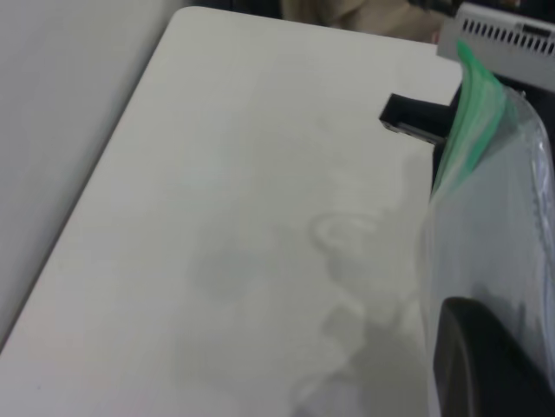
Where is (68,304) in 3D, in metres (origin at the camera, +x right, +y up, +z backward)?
(-0.162, -0.068, -0.404)

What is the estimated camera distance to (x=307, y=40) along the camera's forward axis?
2.209 ft

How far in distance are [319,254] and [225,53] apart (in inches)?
12.12

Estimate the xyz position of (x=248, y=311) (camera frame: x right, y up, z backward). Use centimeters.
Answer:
(-2.7, -7.5, -41.3)

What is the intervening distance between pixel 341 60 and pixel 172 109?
22.1 cm

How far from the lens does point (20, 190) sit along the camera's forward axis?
0.432 metres

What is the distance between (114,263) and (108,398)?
11.2 cm

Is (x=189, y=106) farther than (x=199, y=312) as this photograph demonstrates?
Yes

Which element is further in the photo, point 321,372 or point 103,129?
point 103,129

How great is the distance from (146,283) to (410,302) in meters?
0.212

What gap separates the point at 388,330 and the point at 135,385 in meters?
0.191

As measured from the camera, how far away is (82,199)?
0.475m

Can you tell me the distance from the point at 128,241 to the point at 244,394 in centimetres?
16.5

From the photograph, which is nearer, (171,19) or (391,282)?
(391,282)

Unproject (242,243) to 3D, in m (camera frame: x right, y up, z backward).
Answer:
(-0.035, -0.025, -0.456)

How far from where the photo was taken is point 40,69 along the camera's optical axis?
17.22 inches

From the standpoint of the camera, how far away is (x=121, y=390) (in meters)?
0.363

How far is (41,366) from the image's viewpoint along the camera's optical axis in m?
0.371

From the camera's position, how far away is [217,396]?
366 millimetres

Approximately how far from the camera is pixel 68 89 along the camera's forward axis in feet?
1.586

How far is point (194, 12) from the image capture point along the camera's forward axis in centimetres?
69.1
